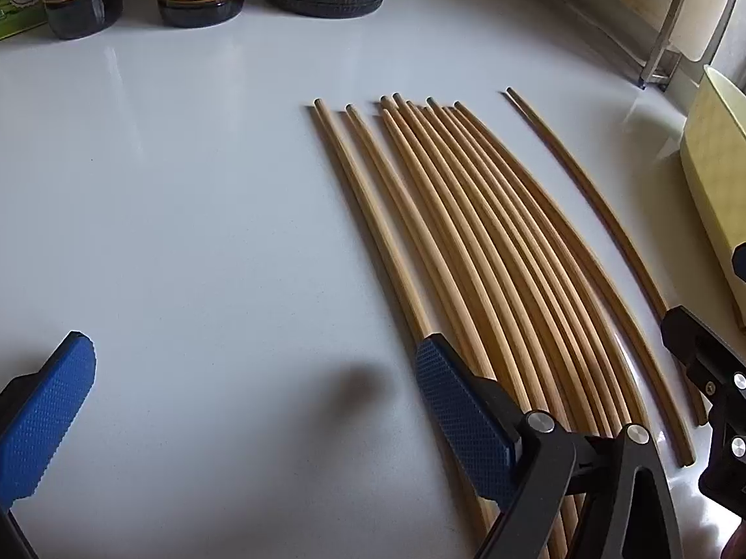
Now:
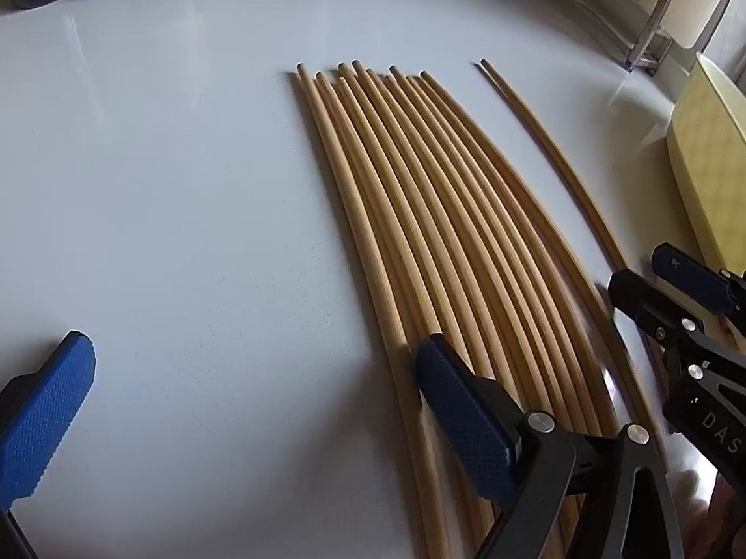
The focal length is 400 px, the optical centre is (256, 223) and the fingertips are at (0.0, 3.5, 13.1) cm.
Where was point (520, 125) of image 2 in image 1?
[545, 147]
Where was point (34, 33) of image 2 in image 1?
[74, 62]
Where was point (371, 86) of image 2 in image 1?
[411, 116]
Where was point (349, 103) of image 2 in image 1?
[392, 131]
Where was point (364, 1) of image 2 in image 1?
[394, 34]
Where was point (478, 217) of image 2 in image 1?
[510, 232]
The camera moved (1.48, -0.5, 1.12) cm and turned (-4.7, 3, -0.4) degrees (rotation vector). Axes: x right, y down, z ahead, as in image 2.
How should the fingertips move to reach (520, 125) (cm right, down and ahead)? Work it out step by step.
In image 1: (545, 147)
Lens distortion: too large to triangulate
Depth ≈ 17.9 cm
Right of the camera ≈ 14.4 cm
Down from the camera ≈ -5.4 cm
Offset = (right, down, depth) - fingertips = (14.4, -5.4, 17.9) - (0.0, 3.5, 13.1) = (14.4, -8.9, 4.8) cm
Between the fingers? no
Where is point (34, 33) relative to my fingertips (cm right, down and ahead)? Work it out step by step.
In image 1: (74, 62)
Lens distortion: too large to triangulate
Depth ≈ 21.6 cm
Right of the camera ≈ -14.9 cm
Down from the camera ≈ -12.7 cm
Offset = (right, down, depth) - fingertips = (-14.9, -12.7, 21.6) - (0.0, 3.5, 13.1) = (-14.9, -16.2, 8.5) cm
Between the fingers? no
